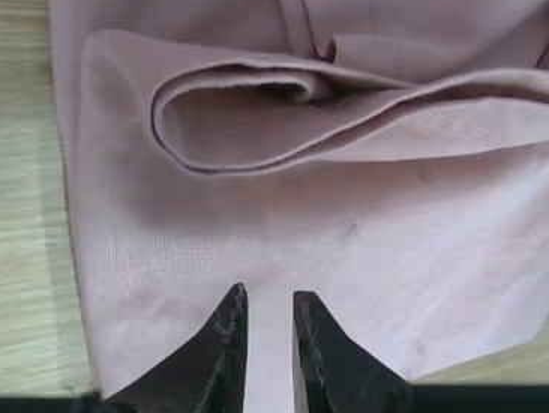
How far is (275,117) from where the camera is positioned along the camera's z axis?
14.7cm

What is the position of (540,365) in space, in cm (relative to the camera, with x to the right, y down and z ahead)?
(18.1, 10.8, 39.1)

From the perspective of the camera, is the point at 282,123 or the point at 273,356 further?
the point at 273,356

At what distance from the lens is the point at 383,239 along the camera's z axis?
0.195 meters

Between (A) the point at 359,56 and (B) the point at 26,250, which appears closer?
(A) the point at 359,56

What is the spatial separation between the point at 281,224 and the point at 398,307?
87 millimetres

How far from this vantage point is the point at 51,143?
169mm

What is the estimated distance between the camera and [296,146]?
0.456 feet

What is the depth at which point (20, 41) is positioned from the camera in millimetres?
151

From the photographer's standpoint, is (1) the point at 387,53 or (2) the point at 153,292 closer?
(1) the point at 387,53

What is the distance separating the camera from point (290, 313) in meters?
0.203

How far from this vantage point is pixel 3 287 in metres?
0.188

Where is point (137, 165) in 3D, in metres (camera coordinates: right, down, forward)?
(-0.037, -0.011, 0.159)

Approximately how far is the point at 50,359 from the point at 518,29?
19.0 centimetres

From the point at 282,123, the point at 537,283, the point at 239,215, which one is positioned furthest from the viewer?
the point at 537,283

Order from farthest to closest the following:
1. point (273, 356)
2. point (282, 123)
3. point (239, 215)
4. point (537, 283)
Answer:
point (537, 283), point (273, 356), point (239, 215), point (282, 123)

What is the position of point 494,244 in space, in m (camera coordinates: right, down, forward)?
(0.092, 0.016, 0.243)

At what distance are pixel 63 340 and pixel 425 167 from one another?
139 mm

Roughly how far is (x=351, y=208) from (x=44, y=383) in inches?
5.25

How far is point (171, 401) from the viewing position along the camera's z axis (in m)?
0.077

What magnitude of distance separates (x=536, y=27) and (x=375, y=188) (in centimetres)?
6.6

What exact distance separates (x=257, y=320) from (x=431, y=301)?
0.088 meters

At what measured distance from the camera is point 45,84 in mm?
160
